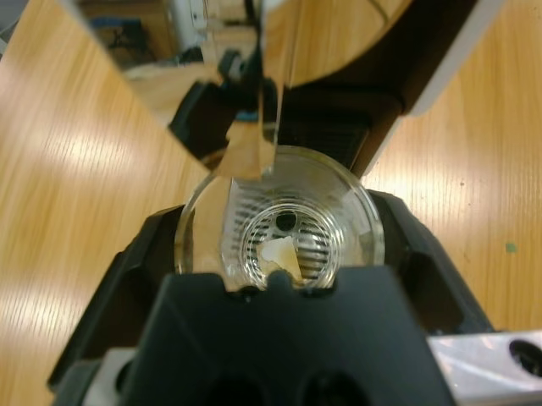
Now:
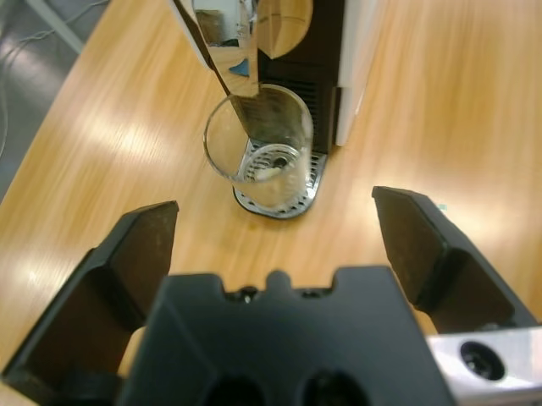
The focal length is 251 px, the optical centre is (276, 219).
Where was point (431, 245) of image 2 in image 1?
on the gripper
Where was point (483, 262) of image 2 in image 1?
on the gripper
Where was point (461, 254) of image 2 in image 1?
on the gripper
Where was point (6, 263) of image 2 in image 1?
out of view
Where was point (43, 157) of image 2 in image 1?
out of view
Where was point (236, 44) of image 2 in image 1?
moved
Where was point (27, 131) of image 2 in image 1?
out of view
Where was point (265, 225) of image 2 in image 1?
hidden
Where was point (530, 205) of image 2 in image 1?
out of view
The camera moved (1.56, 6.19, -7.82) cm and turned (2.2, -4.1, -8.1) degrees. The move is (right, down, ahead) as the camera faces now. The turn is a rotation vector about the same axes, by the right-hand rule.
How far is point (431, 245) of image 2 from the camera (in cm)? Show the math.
Match in image 1: it moves with the camera, so can't triangulate
Depth by eye ≈ 7.8 cm
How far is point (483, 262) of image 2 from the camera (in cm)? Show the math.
Match in image 1: it moves with the camera, so can't triangulate
Depth by eye ≈ 6.6 cm
